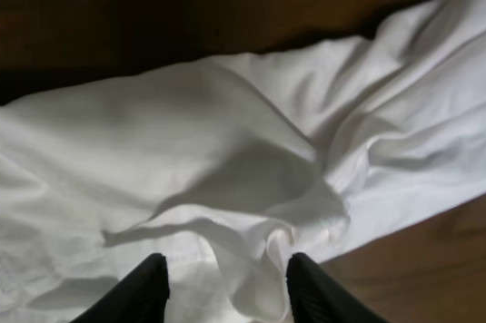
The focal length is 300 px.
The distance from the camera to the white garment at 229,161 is seventeen centimetres.
